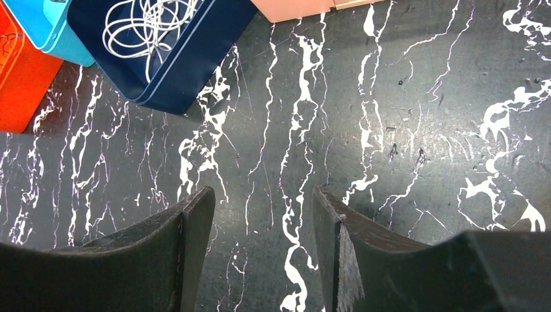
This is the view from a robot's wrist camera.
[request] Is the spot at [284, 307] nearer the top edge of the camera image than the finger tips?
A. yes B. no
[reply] B.
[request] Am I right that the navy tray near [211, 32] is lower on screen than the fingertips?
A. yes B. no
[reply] B.
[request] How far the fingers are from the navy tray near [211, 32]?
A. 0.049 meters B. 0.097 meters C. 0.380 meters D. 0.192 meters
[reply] D.
